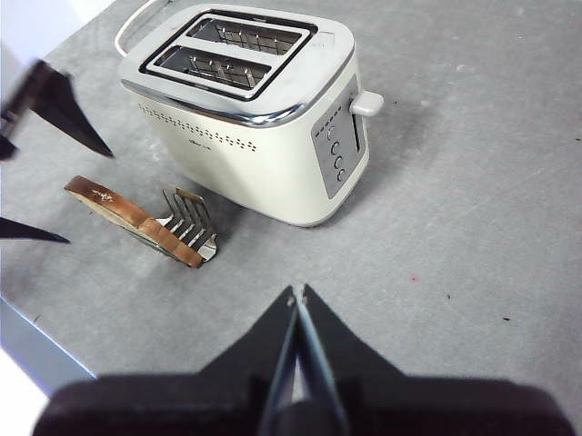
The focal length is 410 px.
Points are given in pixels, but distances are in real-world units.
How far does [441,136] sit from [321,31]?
22.1cm

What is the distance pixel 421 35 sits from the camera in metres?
0.652

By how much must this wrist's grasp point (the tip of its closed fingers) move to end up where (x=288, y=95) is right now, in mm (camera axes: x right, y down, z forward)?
(-9, -133, 228)

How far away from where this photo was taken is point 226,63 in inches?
16.20

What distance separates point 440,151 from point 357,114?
166mm

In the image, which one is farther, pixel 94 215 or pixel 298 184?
pixel 94 215

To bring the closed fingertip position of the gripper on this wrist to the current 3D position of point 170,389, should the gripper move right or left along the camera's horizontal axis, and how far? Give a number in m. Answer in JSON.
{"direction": "left", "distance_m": 0.018}

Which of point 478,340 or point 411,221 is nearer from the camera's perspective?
point 478,340

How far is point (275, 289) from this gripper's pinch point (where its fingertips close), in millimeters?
335

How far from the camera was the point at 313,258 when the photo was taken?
0.464 meters

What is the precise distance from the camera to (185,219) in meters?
0.530

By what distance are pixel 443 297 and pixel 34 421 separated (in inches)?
17.45

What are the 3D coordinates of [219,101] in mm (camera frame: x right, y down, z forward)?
(-71, -104, 369)

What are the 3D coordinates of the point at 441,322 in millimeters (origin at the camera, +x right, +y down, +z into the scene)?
(137, 102, 393)

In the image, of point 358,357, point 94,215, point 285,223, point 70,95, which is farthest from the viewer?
point 94,215

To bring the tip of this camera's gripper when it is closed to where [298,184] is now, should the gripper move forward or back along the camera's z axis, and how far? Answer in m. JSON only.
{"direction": "forward", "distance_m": 0.286}

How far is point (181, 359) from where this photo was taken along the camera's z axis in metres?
0.430

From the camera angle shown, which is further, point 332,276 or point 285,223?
point 285,223

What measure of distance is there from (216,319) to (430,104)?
39.6 centimetres

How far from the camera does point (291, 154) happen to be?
14.78 inches

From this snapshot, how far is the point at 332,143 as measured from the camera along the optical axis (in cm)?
40.4

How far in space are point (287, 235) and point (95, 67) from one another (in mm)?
600

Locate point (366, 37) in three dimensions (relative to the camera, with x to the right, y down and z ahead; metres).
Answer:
(0.112, -0.298, 0.683)

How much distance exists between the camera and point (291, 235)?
19.22 inches

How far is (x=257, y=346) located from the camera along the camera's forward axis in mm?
90

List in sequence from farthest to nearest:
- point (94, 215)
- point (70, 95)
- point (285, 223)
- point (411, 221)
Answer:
1. point (94, 215)
2. point (285, 223)
3. point (411, 221)
4. point (70, 95)

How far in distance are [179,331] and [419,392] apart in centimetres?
43.2
